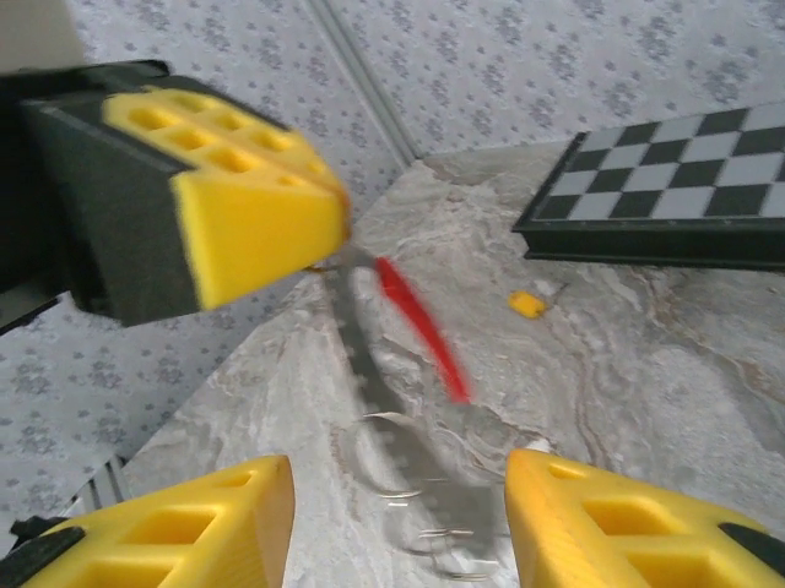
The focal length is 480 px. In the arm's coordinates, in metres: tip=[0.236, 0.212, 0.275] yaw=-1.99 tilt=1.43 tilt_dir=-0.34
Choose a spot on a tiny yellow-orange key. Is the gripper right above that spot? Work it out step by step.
Tiny yellow-orange key: pixel (526, 305)
Going straight down, the gripper lands: below the image
Error right in the image ≈ 0.017 m
Error up in the image ≈ 0.328 m
Image right, in the arm's axes = (cos(yaw), sin(yaw)) = (cos(-1.99), sin(-1.99)) = (-0.407, -0.913)
Image up, in the arm's axes = (-sin(yaw), cos(yaw)) = (0.913, -0.407)
Move = error right × image right + error up × image up = 0.017 × (-0.407, -0.913) + 0.328 × (0.913, -0.407) = (0.293, -0.149) m
Goal = tip + move = (0.236, 0.212) + (0.293, -0.149) = (0.529, 0.063) m
Length of the move = √(0.293² + (-0.149)²) = 0.329 m
Lined up (within 0.02 m)? 0.329 ≥ 0.02, so no
